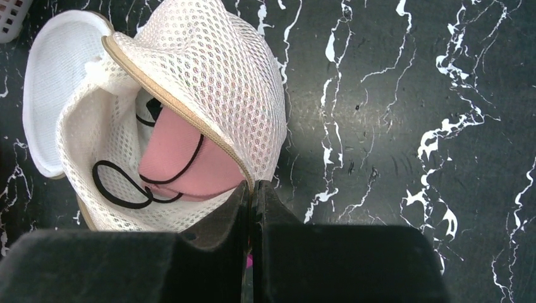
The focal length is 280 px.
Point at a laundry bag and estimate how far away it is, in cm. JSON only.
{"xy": [196, 63], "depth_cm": 14.2}
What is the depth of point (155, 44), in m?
0.153
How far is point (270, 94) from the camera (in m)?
0.167
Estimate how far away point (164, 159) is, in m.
0.235
